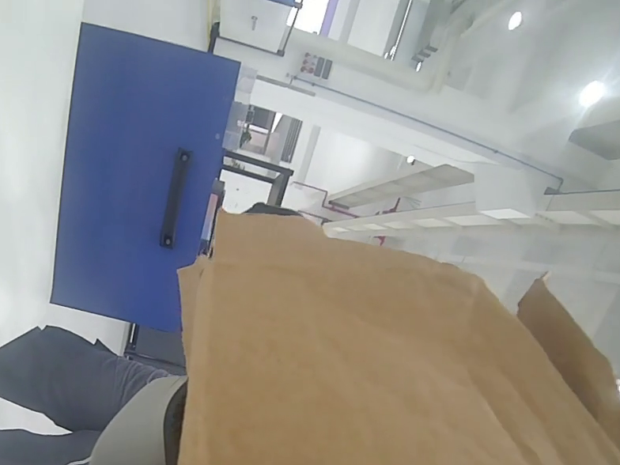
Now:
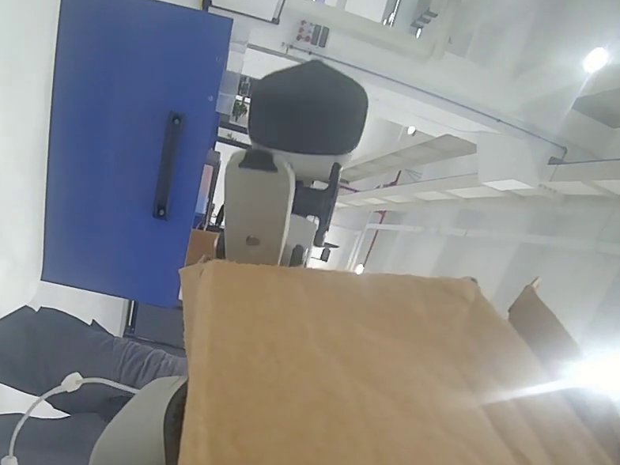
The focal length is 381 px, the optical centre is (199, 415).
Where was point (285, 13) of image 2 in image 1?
[290, 46]
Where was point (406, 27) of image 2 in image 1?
[406, 60]
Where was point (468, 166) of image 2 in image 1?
[466, 195]
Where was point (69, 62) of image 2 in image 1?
[83, 98]
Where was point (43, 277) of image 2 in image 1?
[52, 300]
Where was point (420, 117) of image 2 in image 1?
[419, 147]
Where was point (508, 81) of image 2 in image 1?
[505, 114]
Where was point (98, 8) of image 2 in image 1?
[112, 48]
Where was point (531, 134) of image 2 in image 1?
[527, 164]
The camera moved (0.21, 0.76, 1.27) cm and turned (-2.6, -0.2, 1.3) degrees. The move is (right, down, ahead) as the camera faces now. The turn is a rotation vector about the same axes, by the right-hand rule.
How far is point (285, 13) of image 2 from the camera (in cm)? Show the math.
Same point in image 1: (290, 46)
Lens distortion: too large to triangulate
Depth ≈ 398.0 cm
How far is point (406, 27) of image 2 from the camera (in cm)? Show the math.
Same point in image 1: (406, 60)
Lens distortion: too large to triangulate
Depth ≈ 421.4 cm
